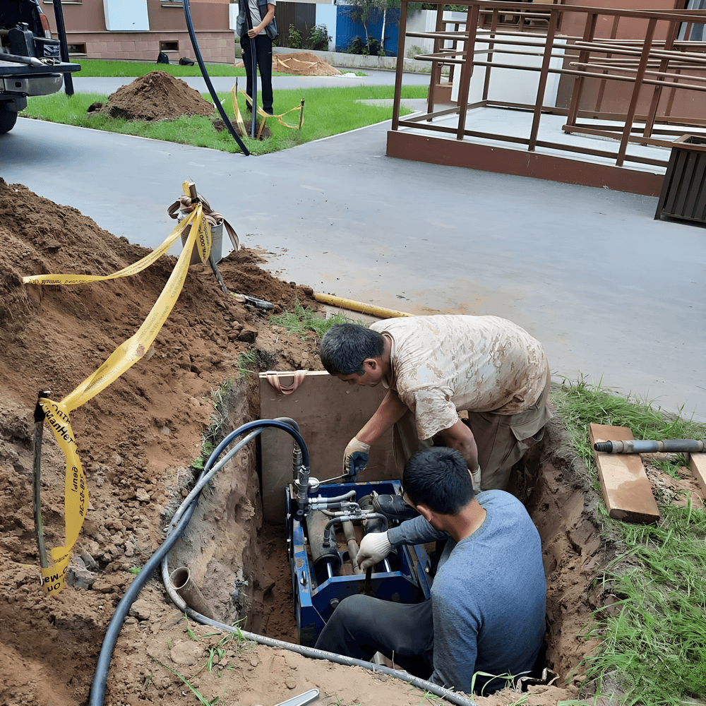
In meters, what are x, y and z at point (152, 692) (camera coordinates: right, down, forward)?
(-0.62, 1.04, 1.84)

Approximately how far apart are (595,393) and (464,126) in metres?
6.04

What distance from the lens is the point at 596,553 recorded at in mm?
2582

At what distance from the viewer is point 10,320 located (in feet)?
8.59

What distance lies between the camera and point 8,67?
6.77 metres

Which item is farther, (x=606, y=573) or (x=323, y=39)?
(x=323, y=39)

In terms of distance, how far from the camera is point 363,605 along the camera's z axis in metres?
2.45

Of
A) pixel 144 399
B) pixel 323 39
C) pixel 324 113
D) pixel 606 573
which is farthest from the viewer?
pixel 323 39

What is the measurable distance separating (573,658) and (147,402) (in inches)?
85.6

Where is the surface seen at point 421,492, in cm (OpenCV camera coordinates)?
(25, 50, 215)

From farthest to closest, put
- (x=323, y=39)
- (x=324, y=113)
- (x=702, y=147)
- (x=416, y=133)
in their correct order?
(x=323, y=39)
(x=324, y=113)
(x=416, y=133)
(x=702, y=147)

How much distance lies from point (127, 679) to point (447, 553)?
1.25 metres

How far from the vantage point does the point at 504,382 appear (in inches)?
120

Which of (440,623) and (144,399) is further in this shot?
(144,399)

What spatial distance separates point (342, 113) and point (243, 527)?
1073 cm

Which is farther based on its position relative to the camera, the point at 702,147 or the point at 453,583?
the point at 702,147

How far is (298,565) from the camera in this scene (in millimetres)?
2947

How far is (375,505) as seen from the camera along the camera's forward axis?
321 centimetres

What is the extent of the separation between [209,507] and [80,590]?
768mm

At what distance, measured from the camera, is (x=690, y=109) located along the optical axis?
9781 millimetres

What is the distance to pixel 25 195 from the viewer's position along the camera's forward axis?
11.4 feet

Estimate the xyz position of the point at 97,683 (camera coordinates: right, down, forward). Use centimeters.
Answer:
(-77, 100, 181)

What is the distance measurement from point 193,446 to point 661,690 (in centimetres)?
212
